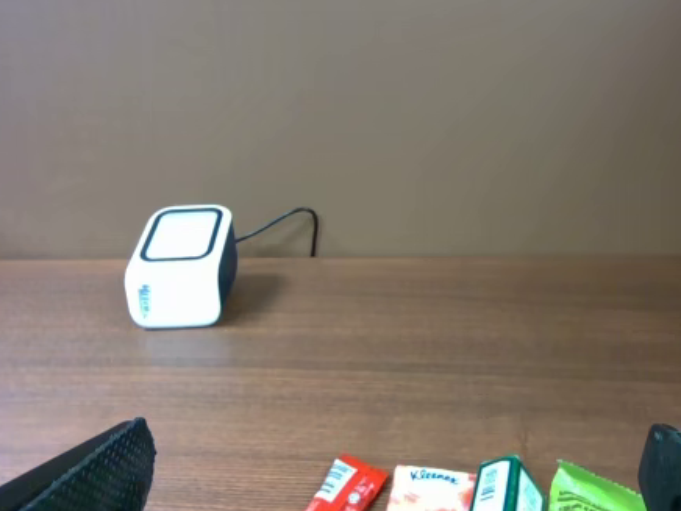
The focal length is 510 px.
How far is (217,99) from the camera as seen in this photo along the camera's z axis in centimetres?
60.0

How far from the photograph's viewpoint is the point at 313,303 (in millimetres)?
542

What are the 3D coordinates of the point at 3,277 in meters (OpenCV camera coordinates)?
(-0.407, 0.027, 0.662)

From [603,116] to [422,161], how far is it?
21.0 cm

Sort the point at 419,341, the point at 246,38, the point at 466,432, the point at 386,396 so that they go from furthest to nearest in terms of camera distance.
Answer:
the point at 246,38 > the point at 419,341 > the point at 386,396 > the point at 466,432

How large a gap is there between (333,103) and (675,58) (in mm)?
375

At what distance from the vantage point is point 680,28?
49.2 centimetres

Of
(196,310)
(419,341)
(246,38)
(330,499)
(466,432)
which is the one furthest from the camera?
(246,38)

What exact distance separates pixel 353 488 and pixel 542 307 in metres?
0.289

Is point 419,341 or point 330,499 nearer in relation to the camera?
point 330,499

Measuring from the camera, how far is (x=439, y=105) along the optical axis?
1.849ft

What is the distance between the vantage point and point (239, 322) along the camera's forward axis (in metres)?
0.516

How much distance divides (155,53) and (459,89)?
1.119ft

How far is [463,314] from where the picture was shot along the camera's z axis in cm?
49.7

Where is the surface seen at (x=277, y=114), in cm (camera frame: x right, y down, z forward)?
(-7.1, -16.2, 59.7)

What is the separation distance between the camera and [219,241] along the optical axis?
525 millimetres

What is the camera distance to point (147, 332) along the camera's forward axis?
51.5 centimetres

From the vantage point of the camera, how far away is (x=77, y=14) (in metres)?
0.584

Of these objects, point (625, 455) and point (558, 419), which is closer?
point (625, 455)

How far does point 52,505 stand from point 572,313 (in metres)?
0.492

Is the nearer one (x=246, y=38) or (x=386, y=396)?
(x=386, y=396)

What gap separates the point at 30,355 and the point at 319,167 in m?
0.347

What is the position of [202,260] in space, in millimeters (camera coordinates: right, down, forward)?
(-131, 5, 505)
